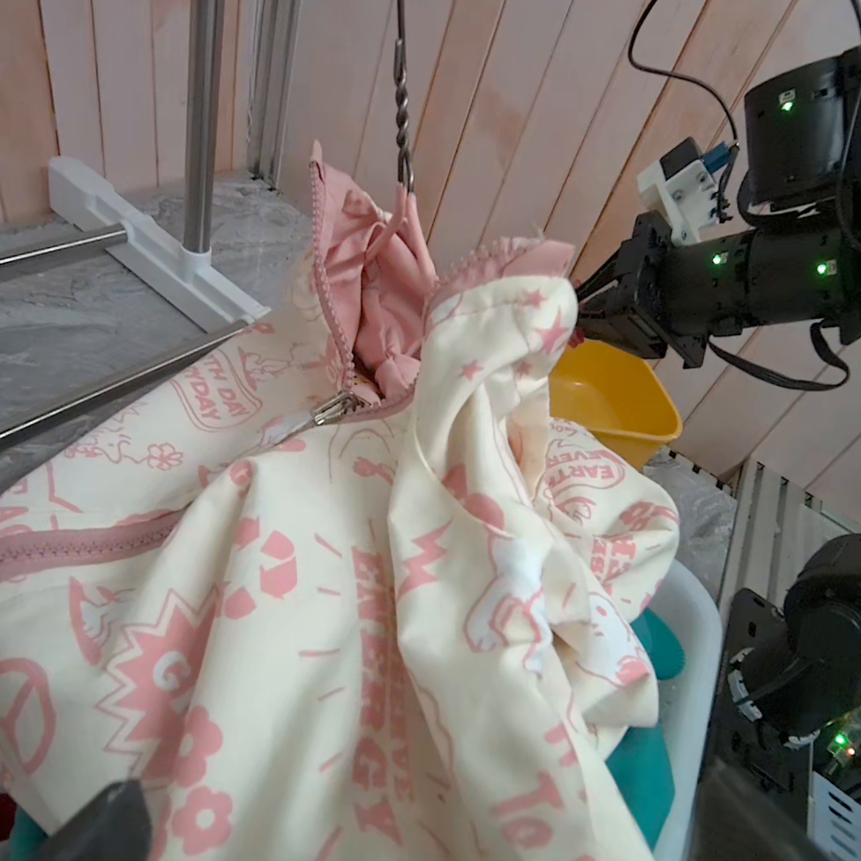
**Determine if the cream pink-printed jacket at (322, 610) is positioned left of the end effector.
A: Yes
B: No**
A

**gripper pushed 3 centimetres where it points... still short of the cream pink-printed jacket at (322, 610)?
A: Yes
B: No**
A

